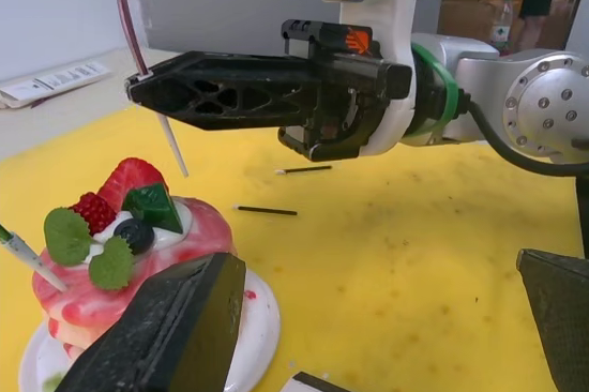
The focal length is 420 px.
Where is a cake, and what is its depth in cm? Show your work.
Position in the image: (125, 230)
Opposite edges: (39, 299), (191, 198)
Span in pixels = sqrt((191 - 39)^2 + (299 - 198)^2) = 182 px
Physical span: about 7.2 cm
Distance = focal length * physical span / span in pixels = 420 * 7.2 / 182 = 16.6 cm
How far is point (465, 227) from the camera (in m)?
0.31
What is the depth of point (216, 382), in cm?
7.8
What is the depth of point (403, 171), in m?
0.38
